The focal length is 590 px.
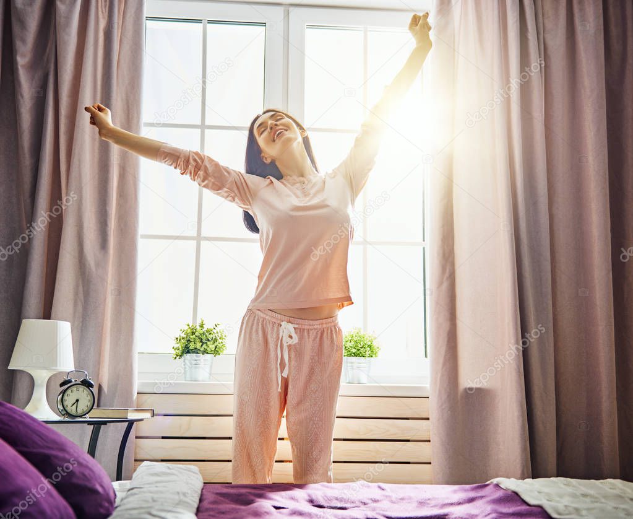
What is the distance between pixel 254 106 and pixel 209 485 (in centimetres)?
182

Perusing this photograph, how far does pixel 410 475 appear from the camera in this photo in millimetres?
2330

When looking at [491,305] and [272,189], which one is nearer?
[272,189]

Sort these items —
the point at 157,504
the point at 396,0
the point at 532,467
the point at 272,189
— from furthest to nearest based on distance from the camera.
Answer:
the point at 396,0, the point at 532,467, the point at 272,189, the point at 157,504

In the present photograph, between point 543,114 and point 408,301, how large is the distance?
3.21 ft

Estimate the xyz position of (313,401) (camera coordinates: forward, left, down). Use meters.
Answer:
(1.69, 0.01, 0.40)

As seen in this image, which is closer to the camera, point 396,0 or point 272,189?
point 272,189

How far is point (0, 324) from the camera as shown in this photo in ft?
7.47

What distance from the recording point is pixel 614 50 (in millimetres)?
2621

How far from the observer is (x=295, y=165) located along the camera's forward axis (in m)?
2.03

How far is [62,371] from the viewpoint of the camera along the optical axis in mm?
2172

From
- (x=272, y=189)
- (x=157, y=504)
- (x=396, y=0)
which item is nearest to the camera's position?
(x=157, y=504)

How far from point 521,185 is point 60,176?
185cm

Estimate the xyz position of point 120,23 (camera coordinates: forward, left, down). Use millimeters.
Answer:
(2463, 811, -977)

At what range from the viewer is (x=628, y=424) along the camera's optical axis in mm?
2432

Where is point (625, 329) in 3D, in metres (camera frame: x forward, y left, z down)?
(2.47, -1.29, 0.29)

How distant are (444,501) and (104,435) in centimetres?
145

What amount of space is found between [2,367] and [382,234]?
1.64 metres

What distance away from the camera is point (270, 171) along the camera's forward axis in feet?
6.80

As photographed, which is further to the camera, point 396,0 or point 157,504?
point 396,0

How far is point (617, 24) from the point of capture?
104 inches

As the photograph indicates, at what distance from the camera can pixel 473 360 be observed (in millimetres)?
2340

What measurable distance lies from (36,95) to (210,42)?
2.59ft
